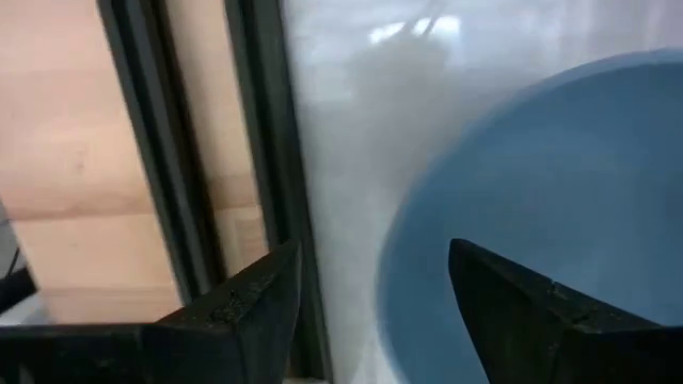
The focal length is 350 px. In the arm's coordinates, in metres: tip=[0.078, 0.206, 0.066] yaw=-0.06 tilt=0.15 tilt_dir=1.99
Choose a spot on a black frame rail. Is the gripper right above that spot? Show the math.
Black frame rail: pixel (271, 160)
Where the gripper would land: (374, 200)
Offset right in the picture ≈ -0.051 m
Offset up in the picture ≈ 0.023 m
Picture right, in the arm's axes = (cos(yaw), sin(yaw)) = (cos(-0.06), sin(-0.06)) = (0.998, -0.060)
Picture up, in the arm's axes = (-sin(yaw), cos(yaw)) = (0.060, 0.998)
Move = offset right * picture right + offset up * picture up = -0.051 * (0.998, -0.060) + 0.023 * (0.060, 0.998) = (-0.050, 0.026) m
Goal = tip + move = (0.078, 0.206) + (-0.050, 0.026) = (0.028, 0.232) m
Distance to move = sqrt((-0.050)^2 + 0.026^2) = 0.056 m
Lined up (within 0.02 m)? 0.056 >= 0.02, so no
